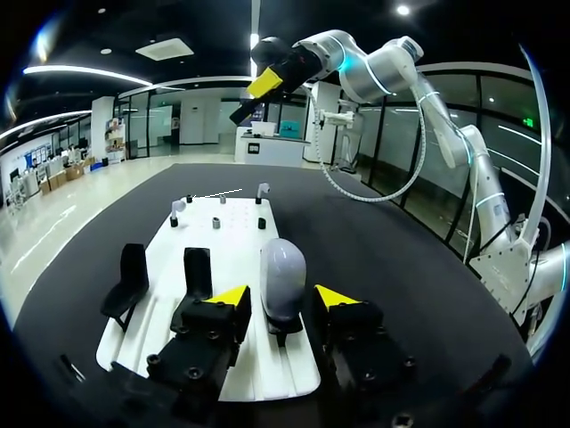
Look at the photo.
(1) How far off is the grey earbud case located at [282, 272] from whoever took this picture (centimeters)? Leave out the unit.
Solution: 9.2
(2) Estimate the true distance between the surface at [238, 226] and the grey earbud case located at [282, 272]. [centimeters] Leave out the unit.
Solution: 16.4
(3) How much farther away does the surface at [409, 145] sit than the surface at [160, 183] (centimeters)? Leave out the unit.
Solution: 182.6
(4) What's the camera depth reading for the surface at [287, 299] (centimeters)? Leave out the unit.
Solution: 9.4
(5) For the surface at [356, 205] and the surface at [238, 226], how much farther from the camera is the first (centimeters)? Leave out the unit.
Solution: 14.6
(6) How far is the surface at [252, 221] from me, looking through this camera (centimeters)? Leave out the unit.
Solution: 26.2
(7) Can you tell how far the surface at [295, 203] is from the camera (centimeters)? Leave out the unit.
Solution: 35.8
